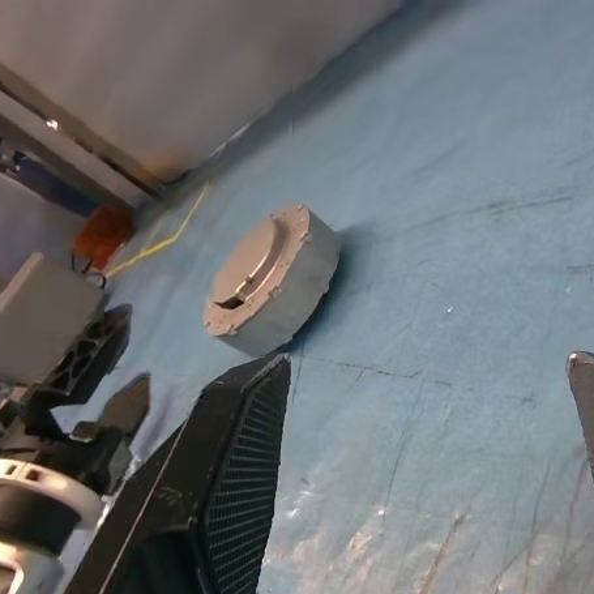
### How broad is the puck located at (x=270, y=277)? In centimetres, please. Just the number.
8.9

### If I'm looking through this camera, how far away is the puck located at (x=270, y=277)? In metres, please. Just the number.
0.282

